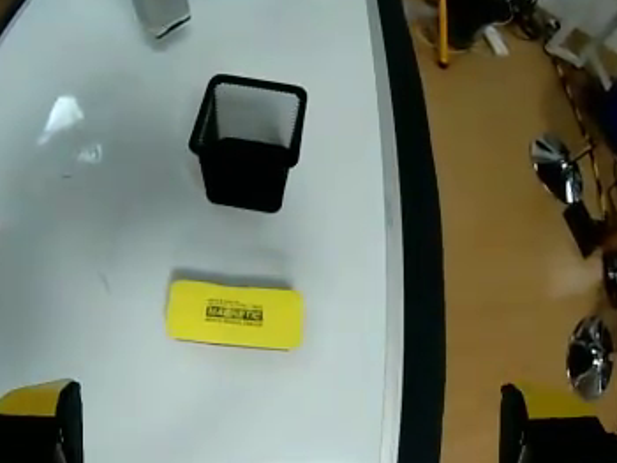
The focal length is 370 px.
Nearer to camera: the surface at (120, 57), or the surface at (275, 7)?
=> the surface at (120, 57)
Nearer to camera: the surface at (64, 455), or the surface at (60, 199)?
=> the surface at (64, 455)
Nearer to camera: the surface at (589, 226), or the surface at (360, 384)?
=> the surface at (360, 384)
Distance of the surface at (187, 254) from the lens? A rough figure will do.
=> 13 in
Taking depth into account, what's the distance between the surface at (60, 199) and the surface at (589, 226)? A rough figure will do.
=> 77 in
